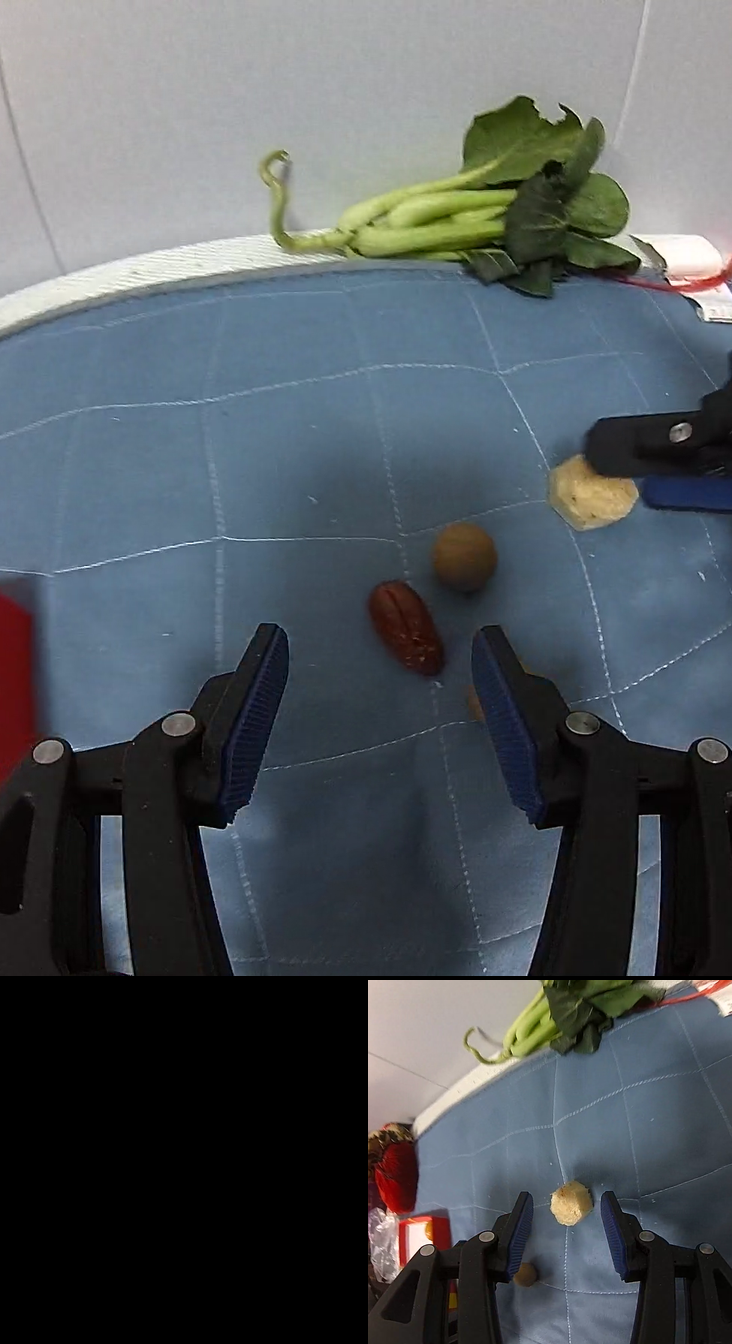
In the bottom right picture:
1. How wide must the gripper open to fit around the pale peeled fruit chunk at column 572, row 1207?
I'd say 3.2cm.
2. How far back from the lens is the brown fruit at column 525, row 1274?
Looks like 15.3cm.
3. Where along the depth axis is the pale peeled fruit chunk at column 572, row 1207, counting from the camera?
The camera is 13.6cm from the pale peeled fruit chunk at column 572, row 1207.
